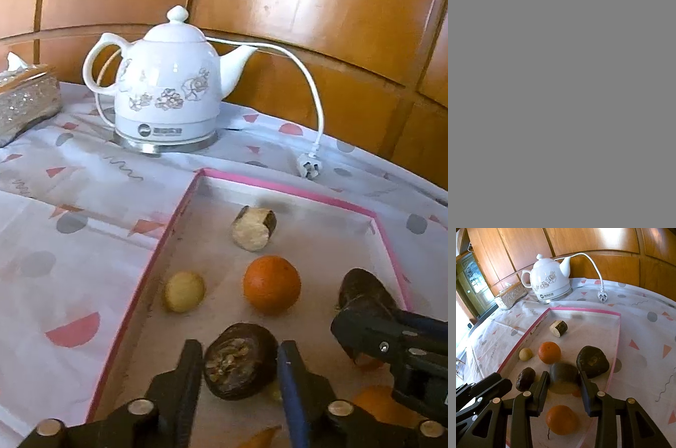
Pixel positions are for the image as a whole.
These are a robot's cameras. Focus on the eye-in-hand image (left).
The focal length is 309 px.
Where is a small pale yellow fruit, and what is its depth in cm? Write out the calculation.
Pixel: (184, 292)
Edge pixels: (161, 292), (206, 292)
Span in pixels = 206 − 161 = 45 px
True span ≈ 2.8 cm
Depth = focal length × true span ÷ span in pixels = 309 × 2.8 ÷ 45 = 19.2 cm
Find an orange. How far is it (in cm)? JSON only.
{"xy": [272, 285], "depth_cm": 19.1}
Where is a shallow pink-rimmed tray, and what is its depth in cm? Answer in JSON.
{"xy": [275, 189], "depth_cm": 29.7}
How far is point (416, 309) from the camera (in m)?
0.253
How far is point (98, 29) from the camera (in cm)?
42.1
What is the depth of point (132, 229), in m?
0.254
